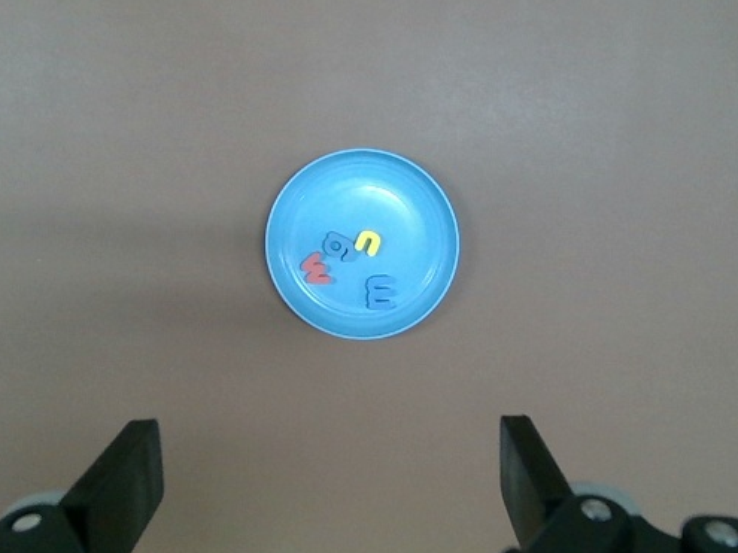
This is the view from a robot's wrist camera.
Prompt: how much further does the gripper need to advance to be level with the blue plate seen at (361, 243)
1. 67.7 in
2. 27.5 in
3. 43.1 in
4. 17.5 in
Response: 4

